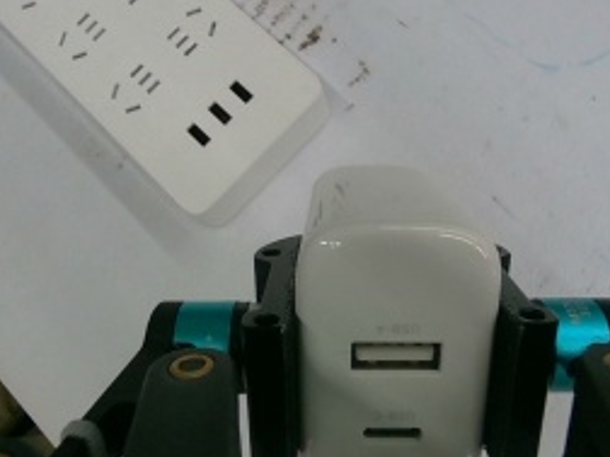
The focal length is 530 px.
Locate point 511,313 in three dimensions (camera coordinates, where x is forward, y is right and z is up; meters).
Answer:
(0.078, 0.031, -0.013)

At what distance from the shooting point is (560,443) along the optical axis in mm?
223

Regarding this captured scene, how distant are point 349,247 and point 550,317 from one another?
3.2 centimetres

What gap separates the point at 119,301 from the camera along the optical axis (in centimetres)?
26.9

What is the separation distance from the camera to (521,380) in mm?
77

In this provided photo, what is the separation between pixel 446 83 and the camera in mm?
263

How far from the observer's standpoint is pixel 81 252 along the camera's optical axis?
277 mm

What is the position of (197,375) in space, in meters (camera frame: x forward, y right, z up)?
(0.069, -0.014, -0.019)

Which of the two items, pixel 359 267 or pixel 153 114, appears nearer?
pixel 359 267

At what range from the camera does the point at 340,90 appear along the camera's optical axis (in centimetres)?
27.1

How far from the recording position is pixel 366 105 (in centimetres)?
26.7

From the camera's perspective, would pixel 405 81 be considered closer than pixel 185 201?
No

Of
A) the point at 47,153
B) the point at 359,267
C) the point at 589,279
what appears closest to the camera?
the point at 359,267

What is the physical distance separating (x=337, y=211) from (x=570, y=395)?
0.649ft

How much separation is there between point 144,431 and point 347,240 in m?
0.036

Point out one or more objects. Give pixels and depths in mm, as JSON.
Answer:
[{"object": "white charger", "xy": [398, 368], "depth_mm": 81}]

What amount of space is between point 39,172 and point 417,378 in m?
0.268

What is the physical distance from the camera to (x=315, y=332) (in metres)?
0.080
